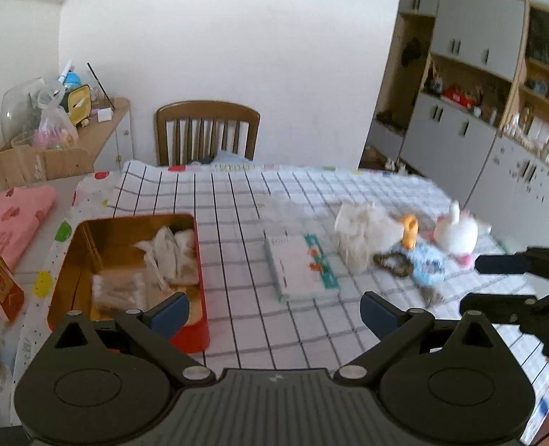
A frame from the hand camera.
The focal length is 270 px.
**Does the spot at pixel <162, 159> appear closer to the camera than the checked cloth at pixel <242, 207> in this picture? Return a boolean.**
False

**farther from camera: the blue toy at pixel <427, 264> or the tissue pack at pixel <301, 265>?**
The blue toy.

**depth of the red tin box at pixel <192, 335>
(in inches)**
9.6 in.

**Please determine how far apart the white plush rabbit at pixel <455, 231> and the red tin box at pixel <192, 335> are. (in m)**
0.506 m.

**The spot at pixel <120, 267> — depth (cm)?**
35.7 cm.

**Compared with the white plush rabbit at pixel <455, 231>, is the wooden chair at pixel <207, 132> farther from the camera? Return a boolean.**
True

